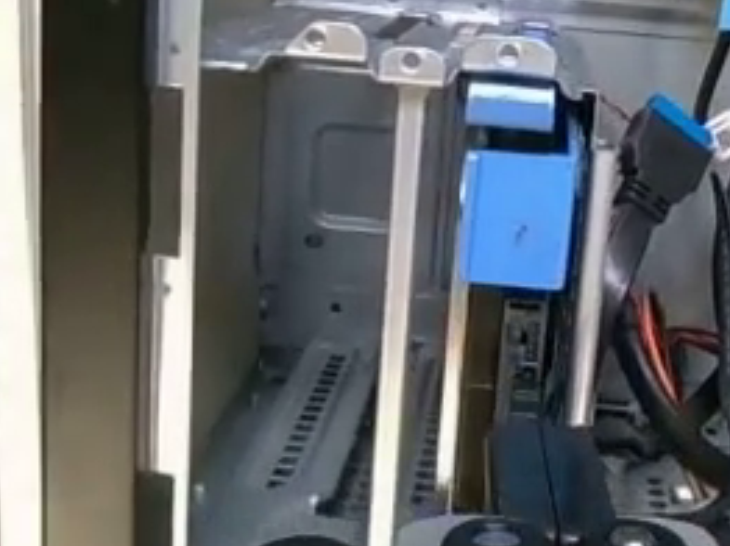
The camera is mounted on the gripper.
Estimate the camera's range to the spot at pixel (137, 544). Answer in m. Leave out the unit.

0.231

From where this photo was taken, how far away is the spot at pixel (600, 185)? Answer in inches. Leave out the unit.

8.6

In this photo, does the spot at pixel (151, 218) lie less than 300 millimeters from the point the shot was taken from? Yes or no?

yes

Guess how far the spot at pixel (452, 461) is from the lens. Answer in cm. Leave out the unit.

23.4

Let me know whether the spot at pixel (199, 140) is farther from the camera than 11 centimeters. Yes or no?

yes

